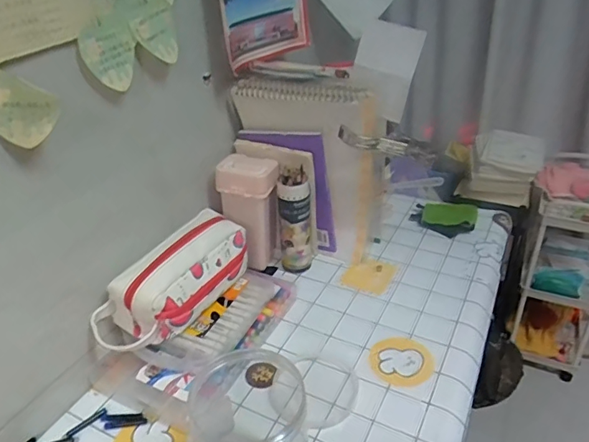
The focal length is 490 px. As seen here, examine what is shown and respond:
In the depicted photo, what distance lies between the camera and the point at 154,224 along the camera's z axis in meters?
0.683

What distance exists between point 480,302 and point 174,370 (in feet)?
1.491

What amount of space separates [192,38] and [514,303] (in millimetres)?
1398

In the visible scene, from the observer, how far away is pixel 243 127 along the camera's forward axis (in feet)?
2.500

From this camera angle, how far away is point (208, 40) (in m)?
0.661

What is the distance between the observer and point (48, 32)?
0.449 meters

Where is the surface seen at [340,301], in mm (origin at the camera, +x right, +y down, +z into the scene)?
(69, 120, 731)

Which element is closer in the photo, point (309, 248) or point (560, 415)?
point (309, 248)

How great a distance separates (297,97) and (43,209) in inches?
13.95

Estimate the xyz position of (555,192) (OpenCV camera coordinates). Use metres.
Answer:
(0.763, -0.083, 1.431)

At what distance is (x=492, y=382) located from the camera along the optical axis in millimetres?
837

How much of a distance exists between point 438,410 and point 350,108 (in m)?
0.399

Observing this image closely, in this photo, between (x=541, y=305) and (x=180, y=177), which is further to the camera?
(x=541, y=305)

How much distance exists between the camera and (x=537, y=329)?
162.6cm

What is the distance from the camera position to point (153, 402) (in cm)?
56.8

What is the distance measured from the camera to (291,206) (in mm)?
727

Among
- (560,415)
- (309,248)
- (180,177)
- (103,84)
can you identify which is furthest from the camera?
(560,415)

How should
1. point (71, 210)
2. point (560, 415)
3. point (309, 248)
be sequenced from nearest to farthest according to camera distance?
point (71, 210) < point (309, 248) < point (560, 415)

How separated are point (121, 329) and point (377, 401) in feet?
1.074

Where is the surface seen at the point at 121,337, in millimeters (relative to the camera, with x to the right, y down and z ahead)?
(-220, 148, 621)

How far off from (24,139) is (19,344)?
0.784 feet

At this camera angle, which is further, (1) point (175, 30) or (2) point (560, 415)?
(2) point (560, 415)

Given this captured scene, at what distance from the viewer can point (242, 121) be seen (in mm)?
751
